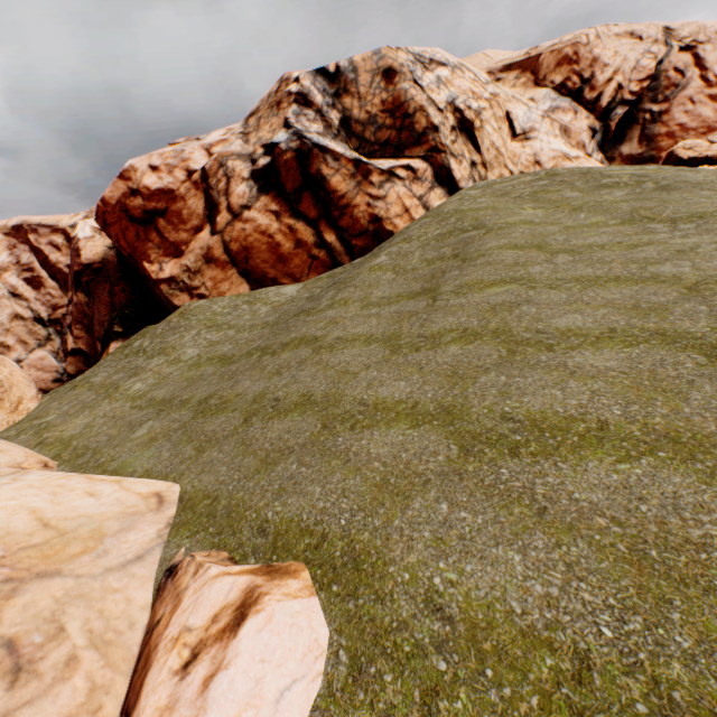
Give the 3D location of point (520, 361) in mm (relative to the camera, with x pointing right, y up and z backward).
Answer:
(3226, -56, -7145)

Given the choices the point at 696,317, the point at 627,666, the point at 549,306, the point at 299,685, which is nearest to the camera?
the point at 627,666

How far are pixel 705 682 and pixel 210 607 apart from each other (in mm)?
4499

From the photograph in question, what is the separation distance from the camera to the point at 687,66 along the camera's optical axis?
35.9 metres

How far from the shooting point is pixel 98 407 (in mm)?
16453

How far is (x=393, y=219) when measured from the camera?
23812 mm

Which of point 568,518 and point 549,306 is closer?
point 568,518

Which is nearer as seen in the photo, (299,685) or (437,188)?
(299,685)

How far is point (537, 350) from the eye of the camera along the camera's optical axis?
734 centimetres

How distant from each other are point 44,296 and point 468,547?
56291mm

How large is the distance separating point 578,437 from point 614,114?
1765 inches

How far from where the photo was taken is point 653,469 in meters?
4.23

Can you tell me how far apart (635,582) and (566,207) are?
57.4 ft

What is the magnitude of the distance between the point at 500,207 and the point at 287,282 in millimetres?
14048

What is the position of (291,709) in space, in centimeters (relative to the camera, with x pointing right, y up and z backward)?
(-60, -317, -324)

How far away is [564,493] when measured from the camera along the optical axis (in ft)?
14.2

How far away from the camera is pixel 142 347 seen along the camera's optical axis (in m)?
22.5

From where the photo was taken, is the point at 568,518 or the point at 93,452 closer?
the point at 568,518

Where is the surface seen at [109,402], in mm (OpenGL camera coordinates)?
(-11505, -2043, -16547)

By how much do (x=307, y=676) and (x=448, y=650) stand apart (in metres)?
1.38

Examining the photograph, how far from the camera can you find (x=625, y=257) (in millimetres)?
10406

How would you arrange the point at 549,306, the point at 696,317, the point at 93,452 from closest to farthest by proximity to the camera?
the point at 696,317 < the point at 549,306 < the point at 93,452

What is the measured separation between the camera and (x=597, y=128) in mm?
35062
